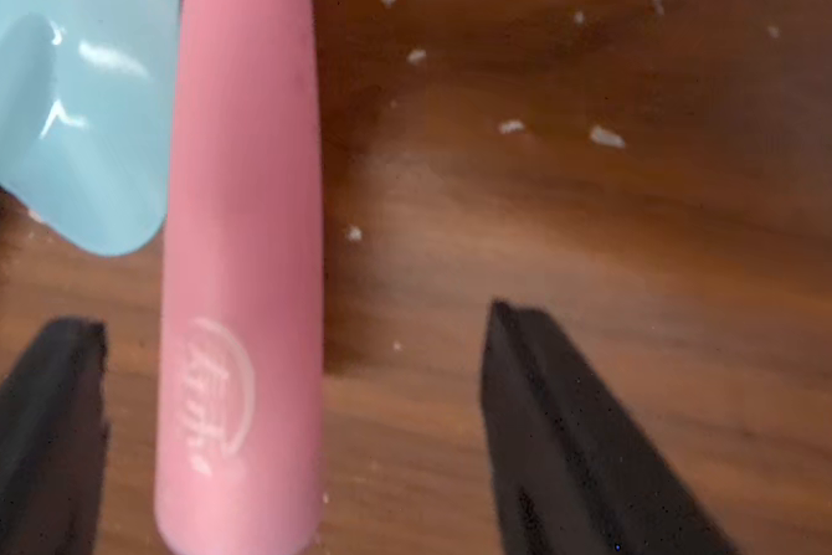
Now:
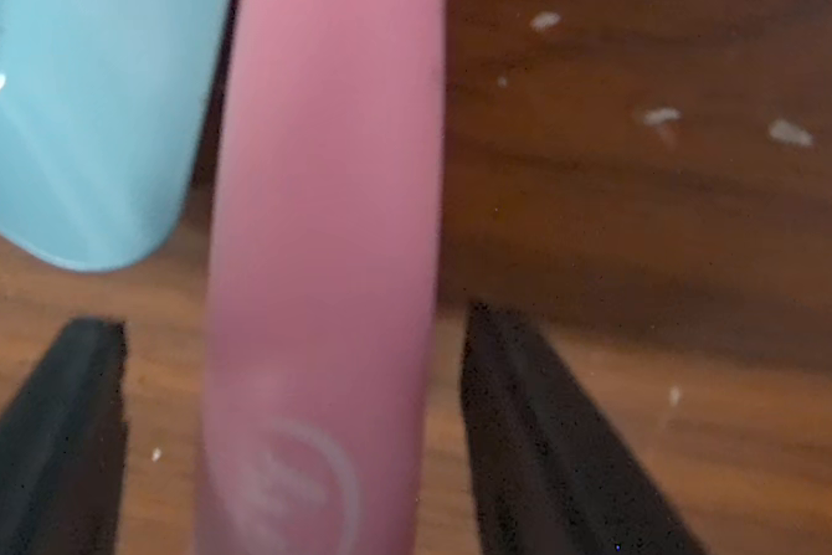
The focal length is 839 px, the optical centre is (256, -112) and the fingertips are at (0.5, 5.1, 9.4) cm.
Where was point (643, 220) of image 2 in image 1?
[512, 211]
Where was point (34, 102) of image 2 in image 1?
[73, 130]
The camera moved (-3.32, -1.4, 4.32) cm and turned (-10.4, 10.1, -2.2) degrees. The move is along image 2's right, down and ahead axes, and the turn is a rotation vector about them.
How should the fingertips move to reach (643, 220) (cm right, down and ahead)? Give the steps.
Same point in image 1: (512, 211)
Lens distortion: small
Corrected for the turn = (512, 211) rotated by (10.4, -10.1, 2.2) degrees = (340, 44)
Parallax in x = 340 - 643 = -303 px
Pixels from centre = 340 - 256 = 84 px
Depth = (focal length · move right - pixels from centre · move ahead) / parallax = (839 · (-3.32) - 84 · 4.32) / (-303) = (-2785.48 - 362.88) / (-303) = -3148.36 / (-303) = 10.4 cm
Right of the camera ≈ 4.8 cm
Down from the camera ≈ 3.8 cm
From the fingertips = (right, down, depth) - fingertips = (4.8, 3.8, 10.4) - (0.5, 5.1, 9.4) = (4.3, -1.3, 1.0) cm
Between the fingers? maybe
